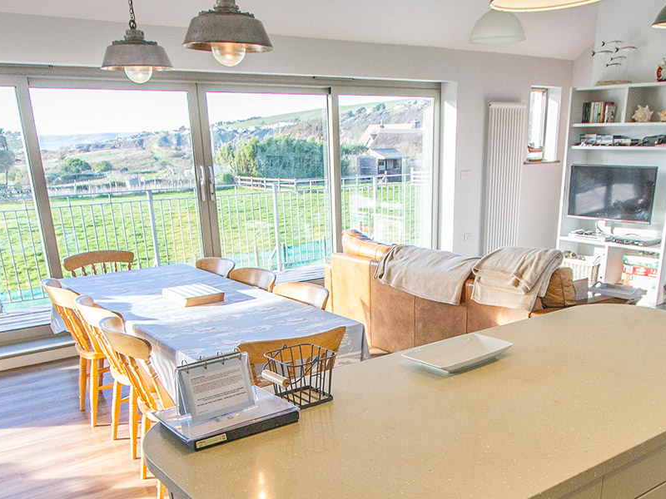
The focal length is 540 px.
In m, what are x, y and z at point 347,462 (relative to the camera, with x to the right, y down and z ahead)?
(0.03, 0.41, 1.05)

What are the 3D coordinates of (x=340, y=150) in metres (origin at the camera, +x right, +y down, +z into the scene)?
(0.07, -0.95, 5.14)

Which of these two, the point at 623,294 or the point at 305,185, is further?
the point at 305,185

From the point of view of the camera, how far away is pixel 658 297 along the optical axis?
16.0 ft

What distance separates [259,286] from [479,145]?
137 inches

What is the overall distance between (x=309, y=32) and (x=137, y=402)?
3194 mm

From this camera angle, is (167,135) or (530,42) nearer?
(167,135)

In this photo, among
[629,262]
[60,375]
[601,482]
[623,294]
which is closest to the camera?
[601,482]

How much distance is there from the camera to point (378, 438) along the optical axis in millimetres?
1135

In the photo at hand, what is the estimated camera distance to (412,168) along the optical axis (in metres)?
5.72

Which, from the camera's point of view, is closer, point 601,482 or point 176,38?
point 601,482

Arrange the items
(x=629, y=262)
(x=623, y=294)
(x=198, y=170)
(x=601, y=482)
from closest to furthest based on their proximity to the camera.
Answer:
(x=601, y=482) → (x=623, y=294) → (x=198, y=170) → (x=629, y=262)

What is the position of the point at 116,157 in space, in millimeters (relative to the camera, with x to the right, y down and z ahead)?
(-1650, -702, 4108)

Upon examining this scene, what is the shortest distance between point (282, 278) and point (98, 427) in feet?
8.14

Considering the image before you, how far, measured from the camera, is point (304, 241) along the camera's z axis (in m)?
5.30

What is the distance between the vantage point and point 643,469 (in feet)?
4.03

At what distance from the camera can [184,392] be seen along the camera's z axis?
1108mm

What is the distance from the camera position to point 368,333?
3.91 meters

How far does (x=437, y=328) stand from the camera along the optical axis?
3.36 meters

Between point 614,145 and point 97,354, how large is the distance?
15.1 ft

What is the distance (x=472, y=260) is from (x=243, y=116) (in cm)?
241

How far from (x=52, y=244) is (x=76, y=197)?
40 centimetres

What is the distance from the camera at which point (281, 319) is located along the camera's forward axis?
240 centimetres
